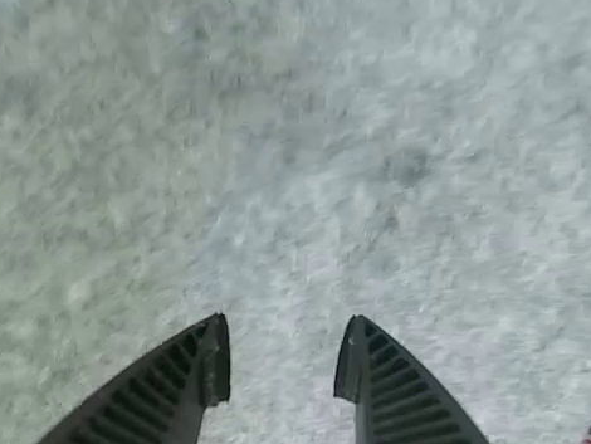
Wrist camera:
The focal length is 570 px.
(1) The point at (548, 419) is how far from the camera? No need to be exact. Say it as you would aloud.
Solution: twenty centimetres
(2) is the point at (521, 209) further away than 40 centimetres from cam
Solution: no
(3) What depth does the camera see the point at (586, 77) at? No need to be exact. Say it as you would aloud.
Solution: nineteen centimetres
(4) In three-dimensional space, how far apart are the point at (521, 209) and the point at (568, 311)? No need to be exact. Say it as you would aloud.
Solution: four centimetres
(5) camera to the point at (235, 355) distance pls
No need to be exact. Say it as you would aloud.
Solution: nineteen centimetres
(6) Estimate how far from the lens the point at (568, 311) is. No need to be exact. Say it as you would aloud.
Solution: twenty centimetres
(7) From the camera, how far is the point at (76, 146)? No need to be exact. Say it as you would aloud.
Solution: seventeen centimetres
(8) Less than 40 centimetres between the lens and the point at (586, 310)?
Solution: yes
